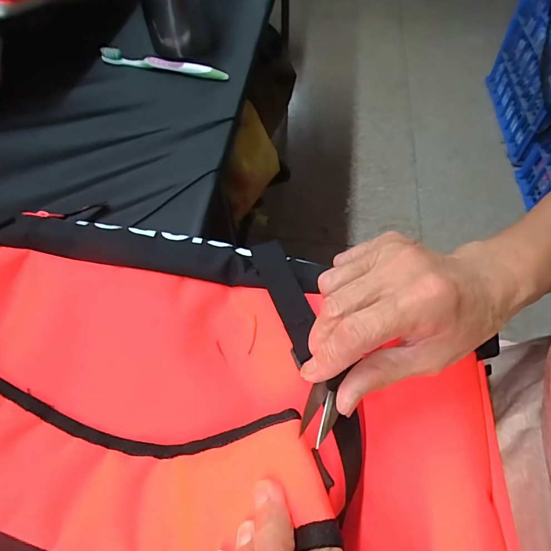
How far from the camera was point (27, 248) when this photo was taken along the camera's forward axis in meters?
0.331

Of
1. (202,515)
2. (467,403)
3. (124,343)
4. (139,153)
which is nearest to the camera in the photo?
(202,515)

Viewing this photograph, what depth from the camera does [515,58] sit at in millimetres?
1579

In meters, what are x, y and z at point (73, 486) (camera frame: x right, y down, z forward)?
(-0.123, 0.129, 0.238)

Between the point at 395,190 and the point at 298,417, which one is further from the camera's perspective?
the point at 395,190

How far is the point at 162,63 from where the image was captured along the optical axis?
0.525 metres

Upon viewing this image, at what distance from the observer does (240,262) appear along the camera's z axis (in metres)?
0.347

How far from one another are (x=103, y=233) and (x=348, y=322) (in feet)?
0.829

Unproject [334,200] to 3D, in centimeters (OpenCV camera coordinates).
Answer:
(20.5, -26.3, 135.4)

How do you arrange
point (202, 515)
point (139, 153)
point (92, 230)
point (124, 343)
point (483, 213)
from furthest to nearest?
1. point (483, 213)
2. point (139, 153)
3. point (92, 230)
4. point (124, 343)
5. point (202, 515)

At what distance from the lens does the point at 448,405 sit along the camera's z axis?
25.3 centimetres

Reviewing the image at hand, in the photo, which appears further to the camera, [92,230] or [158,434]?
[92,230]

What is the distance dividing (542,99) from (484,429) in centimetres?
154.8

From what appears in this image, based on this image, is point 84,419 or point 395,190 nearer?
point 84,419

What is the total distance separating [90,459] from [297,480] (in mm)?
138

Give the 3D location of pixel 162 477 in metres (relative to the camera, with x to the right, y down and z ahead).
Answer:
(-0.071, 0.128, 0.245)

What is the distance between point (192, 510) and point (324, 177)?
129.1 cm

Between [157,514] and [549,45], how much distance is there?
5.699 feet

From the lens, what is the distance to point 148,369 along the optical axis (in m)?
0.300

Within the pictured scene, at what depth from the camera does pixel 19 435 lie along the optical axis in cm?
24.9

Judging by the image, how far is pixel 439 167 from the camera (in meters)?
1.483

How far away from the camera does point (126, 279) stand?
331mm

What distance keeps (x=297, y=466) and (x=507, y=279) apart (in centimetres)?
16.6
